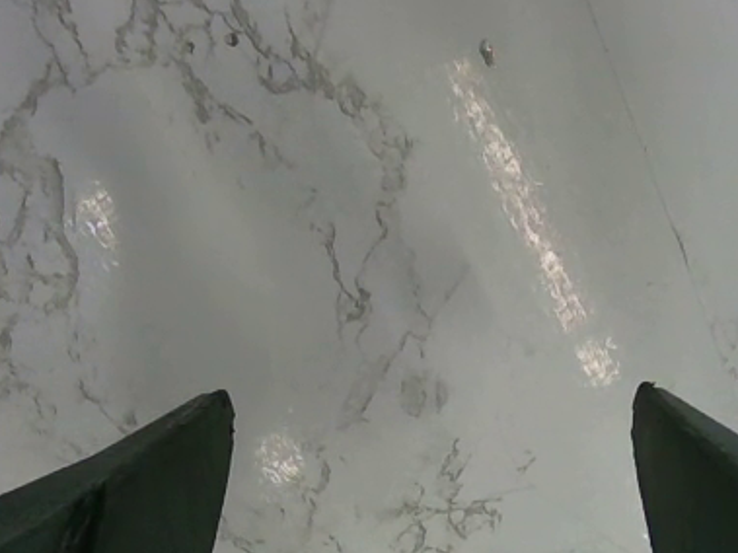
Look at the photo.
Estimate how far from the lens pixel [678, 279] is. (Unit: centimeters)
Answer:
19.9
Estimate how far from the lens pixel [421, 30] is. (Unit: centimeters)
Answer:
17.4
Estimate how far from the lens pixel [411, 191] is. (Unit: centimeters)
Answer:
18.3
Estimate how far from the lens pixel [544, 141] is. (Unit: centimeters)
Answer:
18.5
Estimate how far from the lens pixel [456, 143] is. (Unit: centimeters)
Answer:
18.2
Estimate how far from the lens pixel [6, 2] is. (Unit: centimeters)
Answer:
16.3
